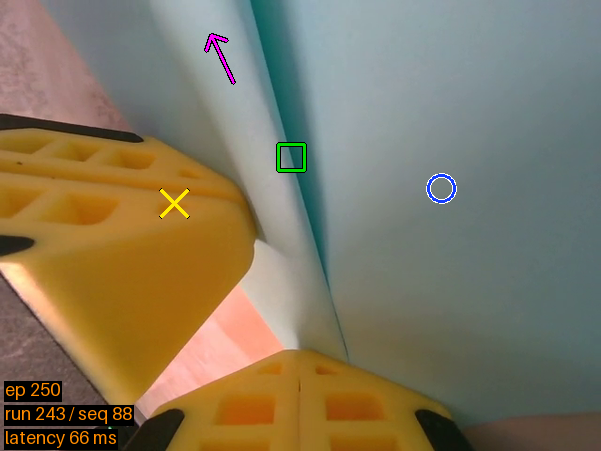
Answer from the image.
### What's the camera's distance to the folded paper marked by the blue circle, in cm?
5.2 centimetres

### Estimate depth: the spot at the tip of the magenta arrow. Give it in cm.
6.8 centimetres

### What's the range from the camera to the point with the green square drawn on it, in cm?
7.1 centimetres

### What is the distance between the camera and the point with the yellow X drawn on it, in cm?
6.8 centimetres

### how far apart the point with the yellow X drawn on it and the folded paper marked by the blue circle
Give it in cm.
4.6 centimetres

